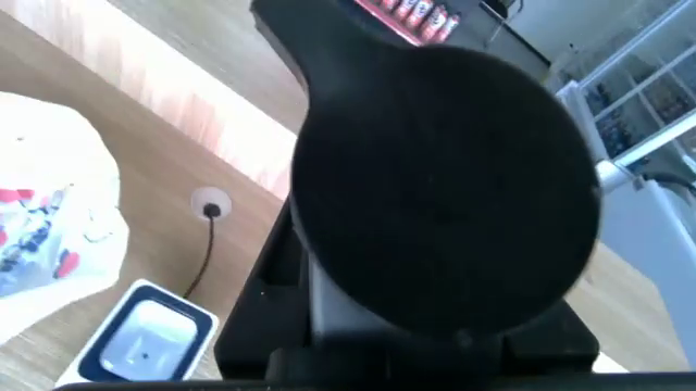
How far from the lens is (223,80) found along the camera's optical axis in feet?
0.846

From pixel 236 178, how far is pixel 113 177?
19.5 cm

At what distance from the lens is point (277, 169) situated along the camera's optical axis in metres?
0.527

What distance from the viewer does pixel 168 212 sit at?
46.5cm

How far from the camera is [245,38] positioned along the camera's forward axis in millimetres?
304

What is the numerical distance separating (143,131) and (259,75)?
1.042ft

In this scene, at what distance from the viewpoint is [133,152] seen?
19.05 inches

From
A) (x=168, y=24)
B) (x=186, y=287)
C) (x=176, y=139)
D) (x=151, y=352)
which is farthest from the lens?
(x=176, y=139)

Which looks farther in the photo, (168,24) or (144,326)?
(144,326)

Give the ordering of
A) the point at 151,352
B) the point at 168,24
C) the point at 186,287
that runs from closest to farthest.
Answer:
the point at 168,24 → the point at 151,352 → the point at 186,287

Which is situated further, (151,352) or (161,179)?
(161,179)

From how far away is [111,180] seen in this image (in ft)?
1.198

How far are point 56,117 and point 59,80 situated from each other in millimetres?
220

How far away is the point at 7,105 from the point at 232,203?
267mm

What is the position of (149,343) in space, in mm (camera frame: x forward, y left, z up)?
(327, 185, -143)

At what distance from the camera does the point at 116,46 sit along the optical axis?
0.474 metres

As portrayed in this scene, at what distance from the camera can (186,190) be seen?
1.623 ft

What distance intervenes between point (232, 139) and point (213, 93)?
262mm

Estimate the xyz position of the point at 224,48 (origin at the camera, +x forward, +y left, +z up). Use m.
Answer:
(0.280, 0.097, 0.114)

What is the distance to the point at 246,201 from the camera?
0.538 metres

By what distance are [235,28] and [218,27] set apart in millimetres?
18

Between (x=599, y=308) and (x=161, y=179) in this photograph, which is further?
(x=161, y=179)

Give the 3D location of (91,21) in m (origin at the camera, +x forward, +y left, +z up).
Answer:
(0.463, 0.337, 0.225)
